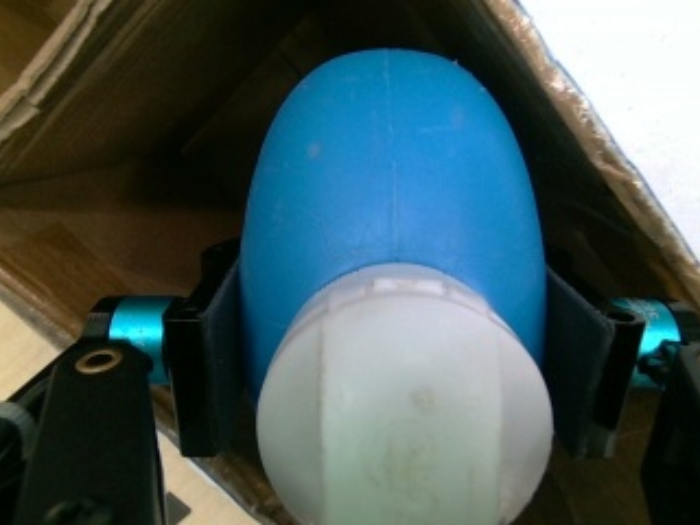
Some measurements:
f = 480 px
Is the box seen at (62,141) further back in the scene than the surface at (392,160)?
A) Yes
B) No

A) Yes

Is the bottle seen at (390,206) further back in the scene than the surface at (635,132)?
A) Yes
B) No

B) No

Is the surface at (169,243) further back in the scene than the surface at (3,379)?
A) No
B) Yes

A) No

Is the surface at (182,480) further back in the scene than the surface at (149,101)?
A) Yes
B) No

A) Yes

